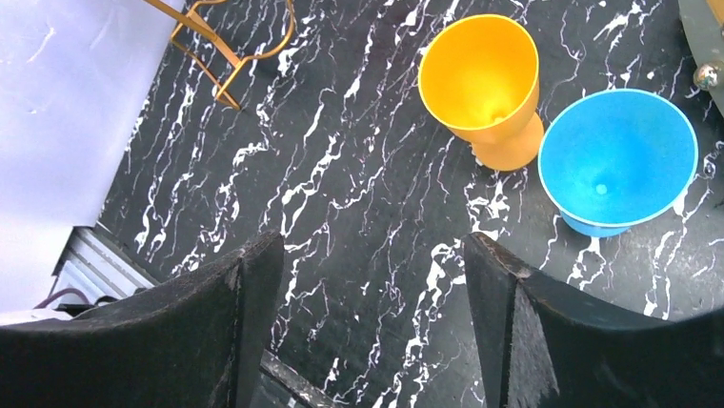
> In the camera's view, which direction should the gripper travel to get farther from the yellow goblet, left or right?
Left
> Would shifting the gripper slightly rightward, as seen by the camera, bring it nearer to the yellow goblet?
Yes
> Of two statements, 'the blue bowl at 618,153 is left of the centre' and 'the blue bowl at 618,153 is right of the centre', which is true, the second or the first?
The second
